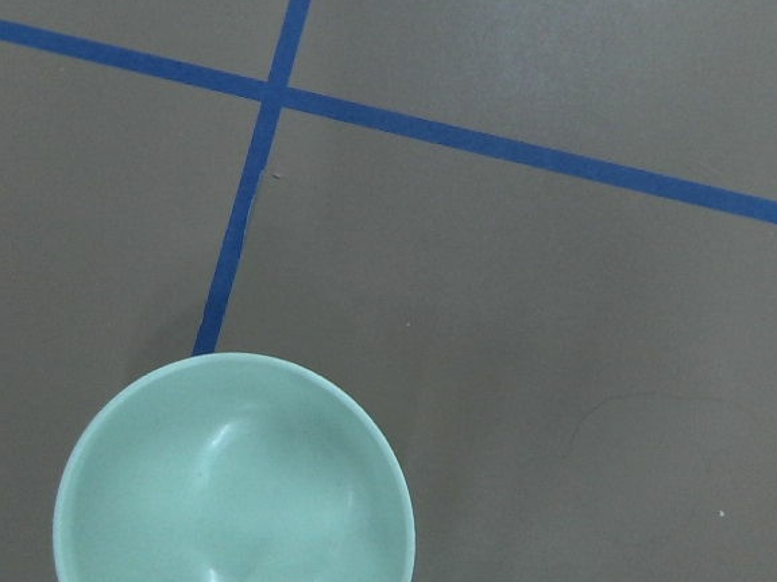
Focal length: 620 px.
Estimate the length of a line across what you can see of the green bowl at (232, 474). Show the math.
Real size ≈ 12.7 cm
Opposite edges: (64, 474), (401, 474)
Size in the image = 401 − 64 = 337 px
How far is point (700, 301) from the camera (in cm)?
28.5
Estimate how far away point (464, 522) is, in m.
0.285
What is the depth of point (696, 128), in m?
0.288
